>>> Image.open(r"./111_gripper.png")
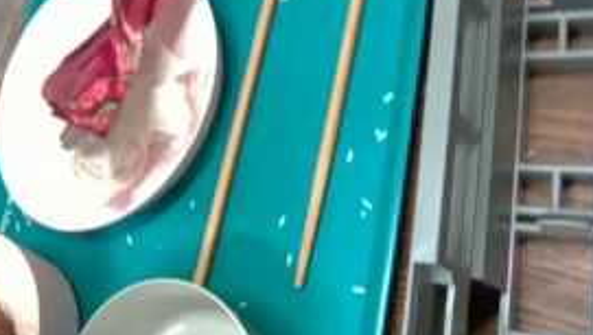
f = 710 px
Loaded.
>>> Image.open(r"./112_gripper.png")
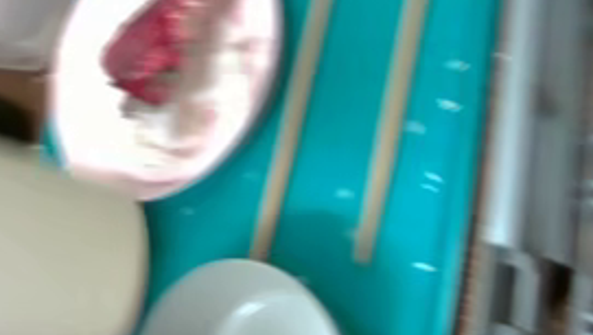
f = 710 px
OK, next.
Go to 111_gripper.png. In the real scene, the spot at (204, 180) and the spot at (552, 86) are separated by 7.6 inches, point to point.
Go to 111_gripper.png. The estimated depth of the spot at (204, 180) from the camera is 16.3 inches.
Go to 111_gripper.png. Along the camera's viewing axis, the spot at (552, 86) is 13.2 inches out.
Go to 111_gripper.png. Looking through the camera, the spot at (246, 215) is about 15.5 inches away.
